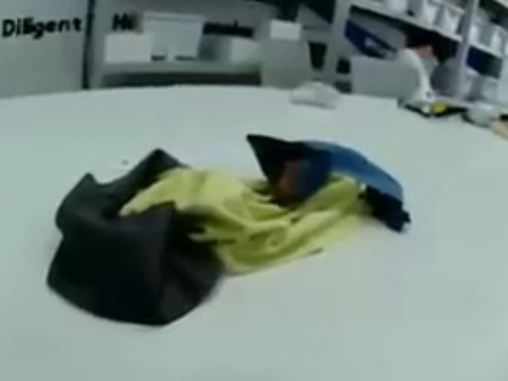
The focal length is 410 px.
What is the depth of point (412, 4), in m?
2.882
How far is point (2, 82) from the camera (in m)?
1.819
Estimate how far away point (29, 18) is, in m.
1.761
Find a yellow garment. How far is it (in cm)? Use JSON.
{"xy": [255, 234], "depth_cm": 32.2}
